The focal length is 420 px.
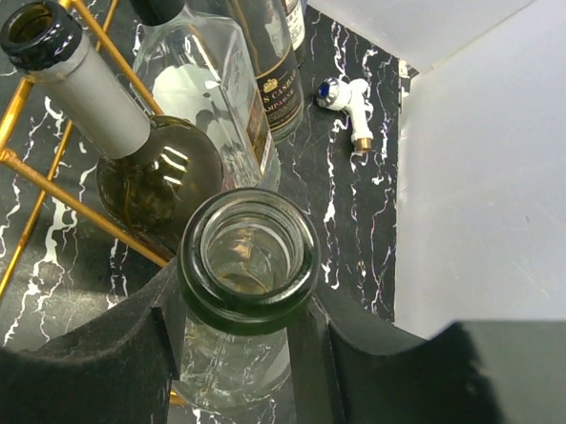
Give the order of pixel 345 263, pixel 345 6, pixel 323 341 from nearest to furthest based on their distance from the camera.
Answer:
pixel 323 341 → pixel 345 263 → pixel 345 6

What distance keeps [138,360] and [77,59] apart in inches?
4.82

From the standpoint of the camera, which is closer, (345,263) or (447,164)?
(345,263)

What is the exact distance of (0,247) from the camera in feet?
1.01

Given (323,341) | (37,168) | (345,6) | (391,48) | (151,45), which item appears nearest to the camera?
(323,341)

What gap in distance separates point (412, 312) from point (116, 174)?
43.5 centimetres

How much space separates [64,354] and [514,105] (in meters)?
0.57

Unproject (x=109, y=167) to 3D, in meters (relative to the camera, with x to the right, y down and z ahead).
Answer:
(-0.090, -0.023, 0.206)

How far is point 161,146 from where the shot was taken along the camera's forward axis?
0.20m

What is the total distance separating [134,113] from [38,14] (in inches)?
2.15

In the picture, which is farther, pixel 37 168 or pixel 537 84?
pixel 537 84

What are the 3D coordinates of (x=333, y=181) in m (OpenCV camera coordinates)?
(0.062, -0.038, 0.525)

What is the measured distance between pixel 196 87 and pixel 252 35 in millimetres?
101

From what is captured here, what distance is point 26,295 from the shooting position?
31.0 centimetres

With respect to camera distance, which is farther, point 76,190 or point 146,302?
point 76,190

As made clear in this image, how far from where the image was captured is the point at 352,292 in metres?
0.50

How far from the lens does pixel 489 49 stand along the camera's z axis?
590 millimetres

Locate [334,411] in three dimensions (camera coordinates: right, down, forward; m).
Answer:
(0.008, 0.032, 0.066)

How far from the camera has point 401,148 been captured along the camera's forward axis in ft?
2.11

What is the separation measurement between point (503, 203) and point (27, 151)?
49.3 cm

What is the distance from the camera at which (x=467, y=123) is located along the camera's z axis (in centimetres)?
57.7

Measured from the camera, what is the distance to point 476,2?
571 millimetres

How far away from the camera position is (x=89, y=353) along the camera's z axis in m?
0.06
